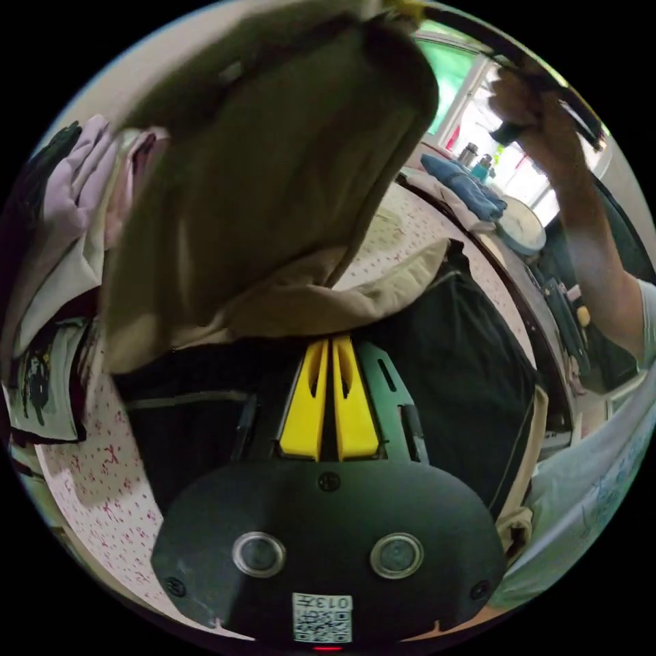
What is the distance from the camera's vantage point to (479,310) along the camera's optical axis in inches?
12.96

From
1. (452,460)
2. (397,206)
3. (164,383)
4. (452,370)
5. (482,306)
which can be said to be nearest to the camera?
(164,383)

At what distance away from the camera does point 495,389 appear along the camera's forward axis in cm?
26.1

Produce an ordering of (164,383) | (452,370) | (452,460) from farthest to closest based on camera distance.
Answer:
(452,370) > (452,460) > (164,383)

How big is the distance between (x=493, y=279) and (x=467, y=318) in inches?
11.87

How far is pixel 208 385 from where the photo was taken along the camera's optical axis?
171 millimetres

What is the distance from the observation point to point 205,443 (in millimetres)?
149

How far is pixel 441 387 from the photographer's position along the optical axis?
9.42 inches

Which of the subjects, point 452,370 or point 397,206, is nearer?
point 452,370

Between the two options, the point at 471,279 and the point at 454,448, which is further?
the point at 471,279

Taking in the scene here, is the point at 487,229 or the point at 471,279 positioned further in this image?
the point at 487,229

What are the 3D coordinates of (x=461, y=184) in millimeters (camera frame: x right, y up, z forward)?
(455, 520, 456)

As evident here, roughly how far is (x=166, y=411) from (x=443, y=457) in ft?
1.107

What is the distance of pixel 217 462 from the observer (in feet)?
0.472

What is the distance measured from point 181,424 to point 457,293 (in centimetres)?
47.8

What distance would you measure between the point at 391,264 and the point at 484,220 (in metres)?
0.515

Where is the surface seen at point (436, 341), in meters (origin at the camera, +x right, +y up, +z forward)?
(0.163, -0.013, 0.271)

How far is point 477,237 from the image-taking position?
1.643 feet

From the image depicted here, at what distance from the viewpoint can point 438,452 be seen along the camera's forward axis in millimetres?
200

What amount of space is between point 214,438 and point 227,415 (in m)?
0.028

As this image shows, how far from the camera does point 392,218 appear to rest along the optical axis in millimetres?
413

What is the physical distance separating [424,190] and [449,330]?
23.26 inches

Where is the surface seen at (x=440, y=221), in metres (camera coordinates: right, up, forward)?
(0.353, 0.362, 0.503)
